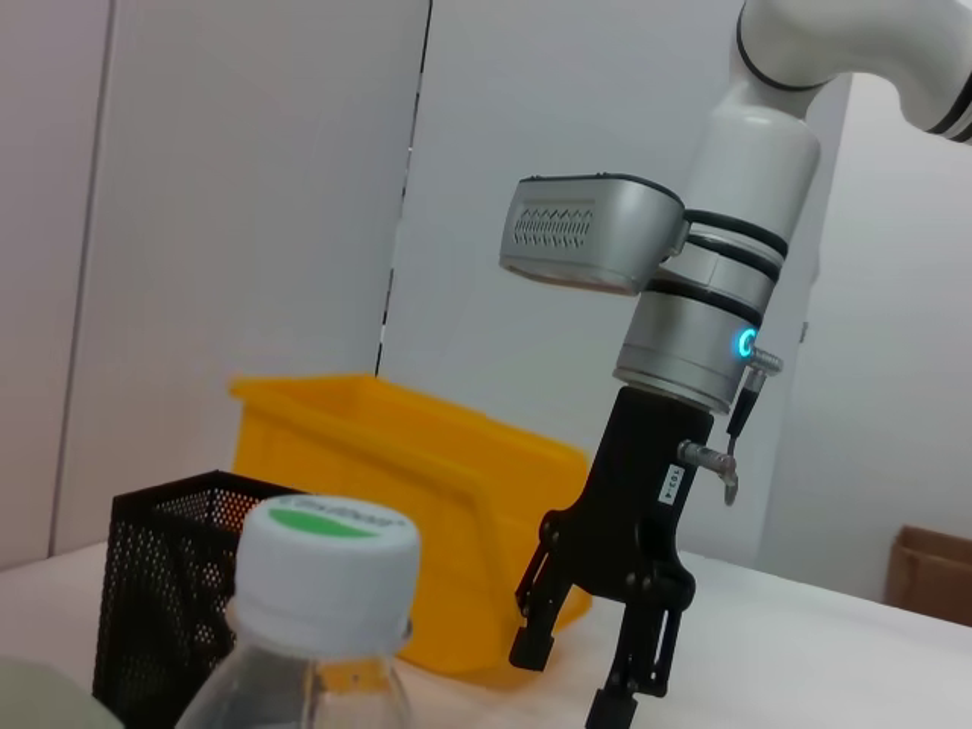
The cap seen at (325,562) is roughly 3 cm across.
The cap seen at (325,562) has a depth from the camera of 14 cm.
Between the yellow bin seen at (474,479) and the cap seen at (325,562), the distance is 35 cm.
